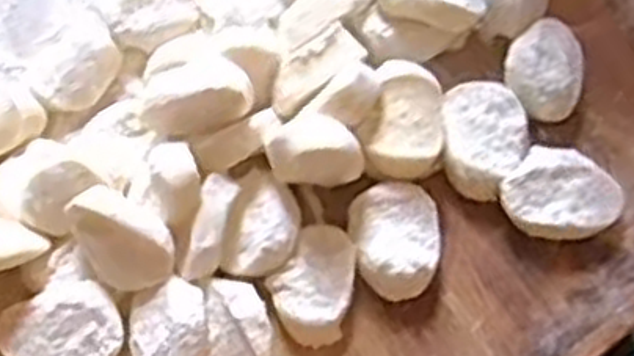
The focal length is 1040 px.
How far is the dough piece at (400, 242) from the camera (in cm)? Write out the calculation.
Endpoints: (394, 182), (394, 302)
Real size ≈ 3.5 cm
Apparent size = 302 - 182 = 120 px
Distance from the camera = focal length · real size / apparent size = 1040 · 3.5 / 120 = 30.3 cm
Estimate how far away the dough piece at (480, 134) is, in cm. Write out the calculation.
Endpoints: (485, 80), (485, 202)
Real size ≈ 3.7 cm
Apparent size = 202 - 80 = 122 px
Distance from the camera = focal length · real size / apparent size = 1040 · 3.7 / 122 = 31.5 cm
